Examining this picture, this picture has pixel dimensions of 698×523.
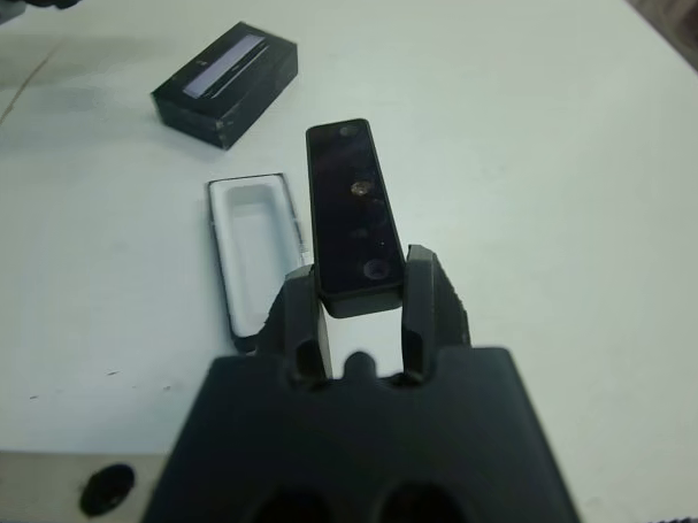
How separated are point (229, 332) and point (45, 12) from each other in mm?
359

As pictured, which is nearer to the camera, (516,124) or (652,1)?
(516,124)

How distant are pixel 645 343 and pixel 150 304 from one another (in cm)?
32.0

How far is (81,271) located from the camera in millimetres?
204

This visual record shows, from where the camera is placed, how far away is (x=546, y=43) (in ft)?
1.324

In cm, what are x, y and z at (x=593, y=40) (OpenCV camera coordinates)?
(31.4, -28.4, 42.6)

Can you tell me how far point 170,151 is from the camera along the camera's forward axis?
0.254m

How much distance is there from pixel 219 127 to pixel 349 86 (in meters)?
0.130

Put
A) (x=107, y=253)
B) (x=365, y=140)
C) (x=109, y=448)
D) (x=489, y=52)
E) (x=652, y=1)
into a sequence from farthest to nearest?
(x=652, y=1) > (x=489, y=52) > (x=107, y=253) > (x=109, y=448) > (x=365, y=140)

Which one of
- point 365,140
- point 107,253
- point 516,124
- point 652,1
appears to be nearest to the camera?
point 365,140

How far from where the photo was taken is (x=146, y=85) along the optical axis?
0.283 m

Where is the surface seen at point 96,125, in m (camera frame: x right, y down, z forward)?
(-0.182, -0.097, 0.258)

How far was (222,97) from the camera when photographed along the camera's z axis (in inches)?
9.88

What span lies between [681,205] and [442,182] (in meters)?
0.232

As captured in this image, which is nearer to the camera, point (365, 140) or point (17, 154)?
point (365, 140)

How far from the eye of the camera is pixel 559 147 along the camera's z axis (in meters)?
0.310

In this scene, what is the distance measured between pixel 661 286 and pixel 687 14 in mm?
3668

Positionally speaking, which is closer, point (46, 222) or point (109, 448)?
point (109, 448)

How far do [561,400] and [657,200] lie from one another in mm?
227

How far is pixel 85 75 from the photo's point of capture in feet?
0.924

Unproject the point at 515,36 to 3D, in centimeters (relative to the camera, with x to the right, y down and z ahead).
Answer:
(19.7, -26.6, 40.1)

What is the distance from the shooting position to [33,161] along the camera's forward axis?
0.237 m

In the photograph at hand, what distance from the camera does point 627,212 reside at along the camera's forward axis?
0.281 m
